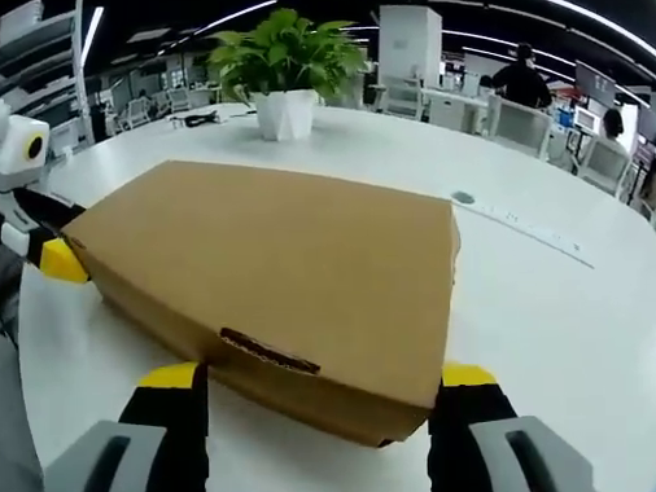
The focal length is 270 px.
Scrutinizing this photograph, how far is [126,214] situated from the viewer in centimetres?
17.0

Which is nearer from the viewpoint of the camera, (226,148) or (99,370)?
(99,370)

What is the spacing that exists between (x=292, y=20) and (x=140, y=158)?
0.555 m

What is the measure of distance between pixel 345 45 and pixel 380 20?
5.314 meters

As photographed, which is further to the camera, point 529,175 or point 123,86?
point 123,86

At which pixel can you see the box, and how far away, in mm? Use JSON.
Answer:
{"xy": [275, 282], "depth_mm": 113}

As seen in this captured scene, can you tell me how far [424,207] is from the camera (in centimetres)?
16.6

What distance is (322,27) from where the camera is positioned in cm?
49.5

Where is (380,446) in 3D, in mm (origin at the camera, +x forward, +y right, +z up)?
(129, 33, -119)

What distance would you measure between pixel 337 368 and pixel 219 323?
0.048 metres

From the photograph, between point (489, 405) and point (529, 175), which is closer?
point (489, 405)

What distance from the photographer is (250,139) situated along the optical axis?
66.9 cm

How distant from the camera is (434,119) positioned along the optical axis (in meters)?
2.680

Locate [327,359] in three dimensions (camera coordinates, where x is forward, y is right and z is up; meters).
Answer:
(0.085, 0.000, -0.038)

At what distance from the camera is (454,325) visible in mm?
206

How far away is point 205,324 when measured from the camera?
9.6cm

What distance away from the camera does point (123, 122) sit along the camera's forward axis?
365.2 centimetres

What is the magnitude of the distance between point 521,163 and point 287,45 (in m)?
0.681

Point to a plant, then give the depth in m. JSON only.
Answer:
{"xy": [287, 70], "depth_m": 0.505}
